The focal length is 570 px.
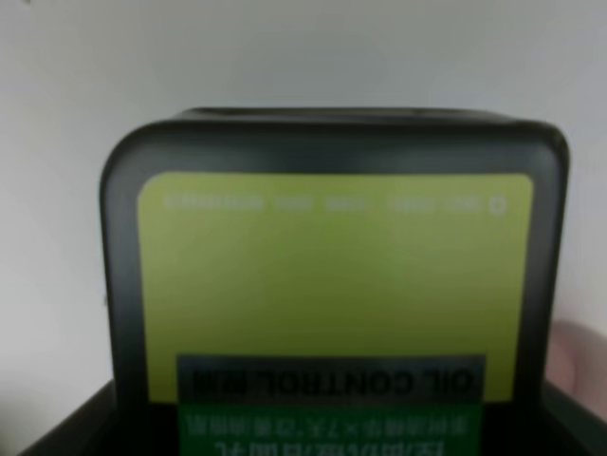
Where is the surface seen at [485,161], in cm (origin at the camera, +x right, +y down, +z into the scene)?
(2.4, -1.0, 7.9)

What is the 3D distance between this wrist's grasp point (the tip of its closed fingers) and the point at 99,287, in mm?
130

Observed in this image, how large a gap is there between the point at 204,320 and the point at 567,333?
0.19m

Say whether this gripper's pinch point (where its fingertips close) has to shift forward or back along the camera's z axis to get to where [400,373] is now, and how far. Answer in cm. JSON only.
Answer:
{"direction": "back", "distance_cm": 4.0}

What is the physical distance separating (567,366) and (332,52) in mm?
151

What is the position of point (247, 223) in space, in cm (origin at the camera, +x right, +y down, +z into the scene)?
(-0.8, -0.1, 7.9)

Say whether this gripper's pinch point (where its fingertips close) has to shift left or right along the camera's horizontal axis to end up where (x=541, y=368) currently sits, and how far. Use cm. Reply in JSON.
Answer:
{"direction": "right", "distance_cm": 3.1}

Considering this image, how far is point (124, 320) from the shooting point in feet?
0.27

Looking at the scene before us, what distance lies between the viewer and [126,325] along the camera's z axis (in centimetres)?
8.3

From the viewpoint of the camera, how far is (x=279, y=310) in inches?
3.22

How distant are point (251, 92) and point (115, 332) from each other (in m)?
0.14

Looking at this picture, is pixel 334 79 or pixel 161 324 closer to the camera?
pixel 161 324

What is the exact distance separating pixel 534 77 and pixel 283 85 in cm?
8.9

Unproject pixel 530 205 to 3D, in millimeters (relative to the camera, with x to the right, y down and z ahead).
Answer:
(31, -4, 80)

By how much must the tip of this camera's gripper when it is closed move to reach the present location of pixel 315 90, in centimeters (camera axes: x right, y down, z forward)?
(-0.1, -8.1, 8.2)

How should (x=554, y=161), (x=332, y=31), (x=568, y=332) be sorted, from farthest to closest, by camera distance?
(x=568, y=332) > (x=332, y=31) > (x=554, y=161)

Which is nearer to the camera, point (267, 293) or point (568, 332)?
point (267, 293)

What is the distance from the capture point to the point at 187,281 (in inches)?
3.18

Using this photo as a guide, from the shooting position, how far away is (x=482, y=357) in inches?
3.32

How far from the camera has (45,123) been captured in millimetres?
207

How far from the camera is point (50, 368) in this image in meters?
0.23

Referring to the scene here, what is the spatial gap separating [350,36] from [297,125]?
13.5 cm

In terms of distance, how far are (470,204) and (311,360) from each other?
0.103 feet

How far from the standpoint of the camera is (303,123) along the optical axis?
80 mm

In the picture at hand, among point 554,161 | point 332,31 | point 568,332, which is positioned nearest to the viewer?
point 554,161

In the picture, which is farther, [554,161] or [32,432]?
[32,432]

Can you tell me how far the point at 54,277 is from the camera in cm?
22.2
